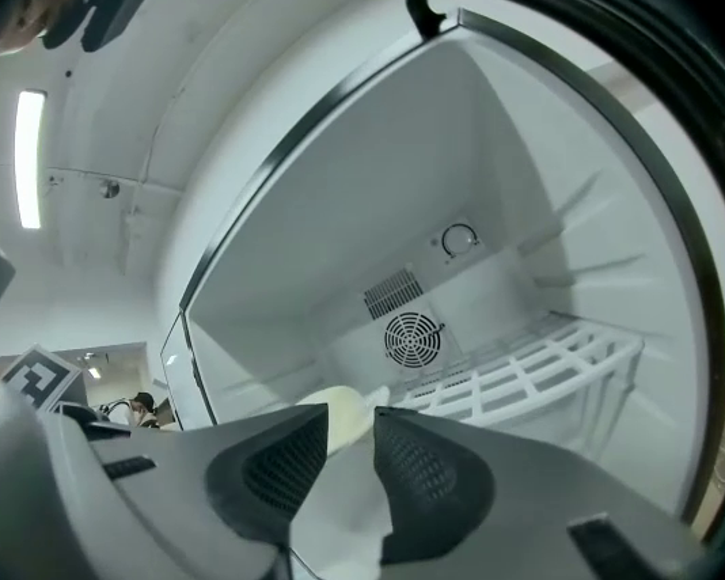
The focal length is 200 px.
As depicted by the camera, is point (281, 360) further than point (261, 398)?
Yes

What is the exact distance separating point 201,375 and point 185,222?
6.691ft

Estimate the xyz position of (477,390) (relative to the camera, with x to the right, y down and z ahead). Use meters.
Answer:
(0.090, 0.076, 0.138)

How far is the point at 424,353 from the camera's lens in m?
0.275

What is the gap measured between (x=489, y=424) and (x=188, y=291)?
0.321 meters

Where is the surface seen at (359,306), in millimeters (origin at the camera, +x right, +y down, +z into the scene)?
(-5, 27, 334)

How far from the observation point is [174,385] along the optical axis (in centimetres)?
126.3

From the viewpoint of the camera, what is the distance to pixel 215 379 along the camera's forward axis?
0.203 metres

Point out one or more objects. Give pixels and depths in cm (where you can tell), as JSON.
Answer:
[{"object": "plate", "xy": [338, 397]}, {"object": "fan grille", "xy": [412, 338], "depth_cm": 28.2}]

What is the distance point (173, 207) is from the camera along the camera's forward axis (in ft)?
5.512

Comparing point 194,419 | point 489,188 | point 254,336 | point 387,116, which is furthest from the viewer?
point 194,419

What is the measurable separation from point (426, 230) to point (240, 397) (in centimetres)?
33.6

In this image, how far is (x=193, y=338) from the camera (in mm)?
207

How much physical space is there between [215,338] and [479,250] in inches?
14.50

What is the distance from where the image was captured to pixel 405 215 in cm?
23.4

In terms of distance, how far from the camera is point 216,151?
49.58 inches

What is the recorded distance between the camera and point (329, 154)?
0.125 m

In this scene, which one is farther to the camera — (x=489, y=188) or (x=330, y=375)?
(x=330, y=375)
